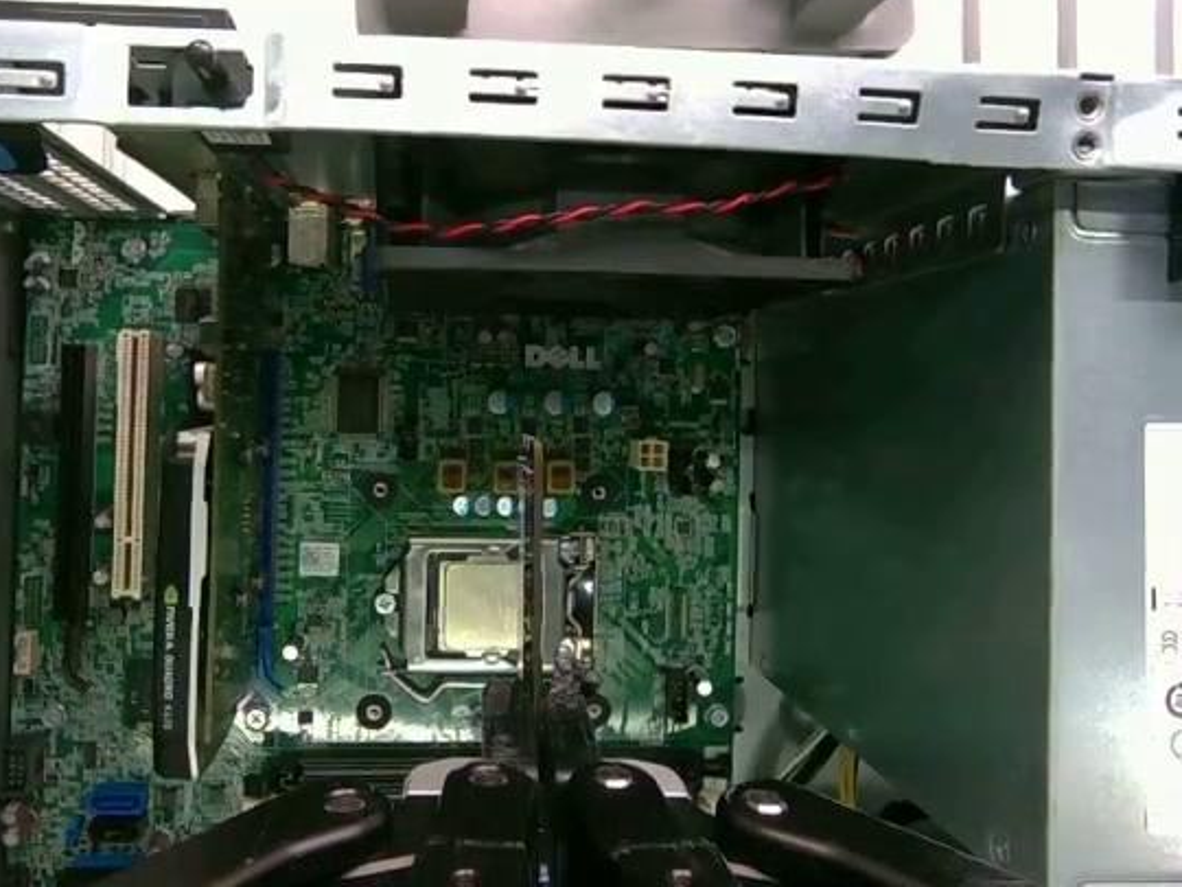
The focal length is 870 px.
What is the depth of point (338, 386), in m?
0.294
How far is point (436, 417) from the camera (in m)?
0.297
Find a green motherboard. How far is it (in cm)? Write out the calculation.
Pixel: (346, 574)
Edges: (18, 537), (734, 550)
Size in pixels = √((734 − 18)² + (550 − 537)²) = 716 px
True size ≈ 24.3 cm
Distance from the camera = focal length × true size ÷ size in pixels = 870 × 24.3 ÷ 716 = 29.5 cm
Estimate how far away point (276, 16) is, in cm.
30.9
